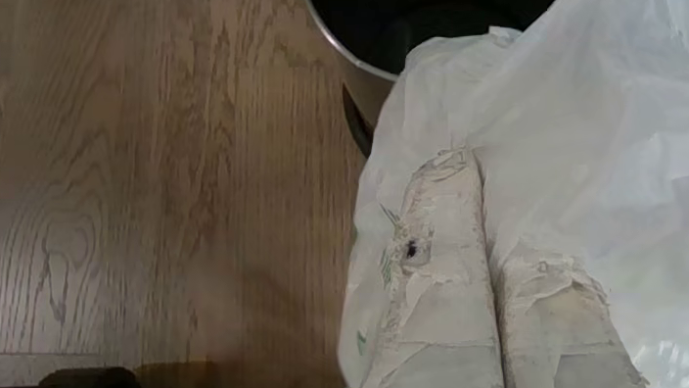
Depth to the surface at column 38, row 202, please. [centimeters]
Maybe 72.9 cm.
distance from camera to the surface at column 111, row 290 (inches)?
27.5 in, roughly.
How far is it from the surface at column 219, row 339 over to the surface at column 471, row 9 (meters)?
Estimated: 0.417 m.
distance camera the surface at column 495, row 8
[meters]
That's 0.586 m.
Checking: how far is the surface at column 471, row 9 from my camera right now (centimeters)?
Roughly 59.2 cm.
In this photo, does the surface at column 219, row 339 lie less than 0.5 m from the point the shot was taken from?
No.
